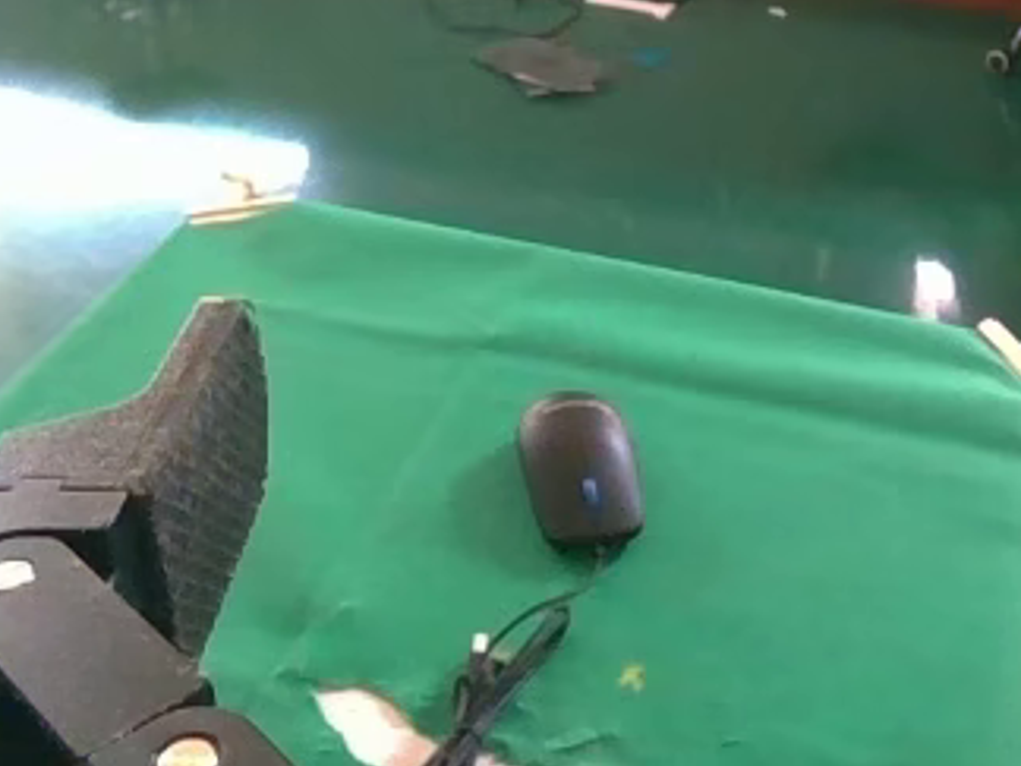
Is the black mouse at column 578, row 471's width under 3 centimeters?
No

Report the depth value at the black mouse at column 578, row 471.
67.6 centimeters

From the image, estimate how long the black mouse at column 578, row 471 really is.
8.4 centimeters

